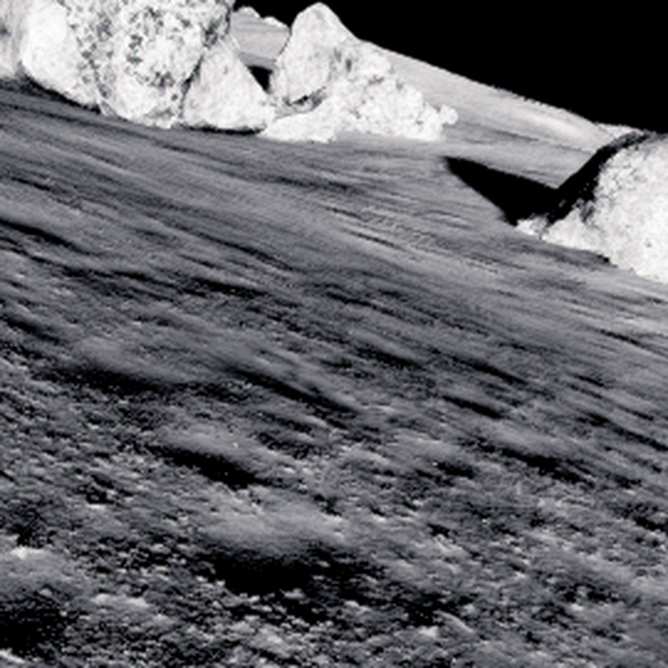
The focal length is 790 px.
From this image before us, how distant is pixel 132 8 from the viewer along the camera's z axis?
27.9m

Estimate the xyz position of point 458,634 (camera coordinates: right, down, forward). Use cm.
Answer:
(60, 148, 431)

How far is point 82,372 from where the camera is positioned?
556 centimetres

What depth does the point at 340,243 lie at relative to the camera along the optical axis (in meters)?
16.2

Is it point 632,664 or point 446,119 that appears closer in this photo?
point 632,664

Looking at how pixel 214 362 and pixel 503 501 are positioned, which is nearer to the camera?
pixel 503 501

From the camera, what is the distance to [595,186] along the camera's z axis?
25.5 metres

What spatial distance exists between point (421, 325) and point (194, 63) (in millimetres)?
22139

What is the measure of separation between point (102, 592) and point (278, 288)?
24.0ft

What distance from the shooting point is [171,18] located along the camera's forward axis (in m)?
28.2

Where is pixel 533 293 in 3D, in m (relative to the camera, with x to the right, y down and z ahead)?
(4.34, -1.02, 18.22)

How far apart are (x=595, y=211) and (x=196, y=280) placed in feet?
61.5

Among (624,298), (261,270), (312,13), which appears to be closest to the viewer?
(261,270)

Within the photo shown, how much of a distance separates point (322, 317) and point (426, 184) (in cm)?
2354

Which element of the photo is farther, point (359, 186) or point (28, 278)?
point (359, 186)

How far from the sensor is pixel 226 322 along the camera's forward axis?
8.12 meters

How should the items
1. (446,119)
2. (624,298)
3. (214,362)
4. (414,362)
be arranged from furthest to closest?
1. (446,119)
2. (624,298)
3. (414,362)
4. (214,362)

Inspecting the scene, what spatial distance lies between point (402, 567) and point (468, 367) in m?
5.61

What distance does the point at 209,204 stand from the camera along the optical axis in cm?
1556

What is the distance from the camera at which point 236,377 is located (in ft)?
21.8

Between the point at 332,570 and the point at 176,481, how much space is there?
1.00 metres

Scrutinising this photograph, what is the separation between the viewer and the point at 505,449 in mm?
7541

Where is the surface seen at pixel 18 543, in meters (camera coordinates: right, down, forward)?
(-1.40, 0.90, 3.48)
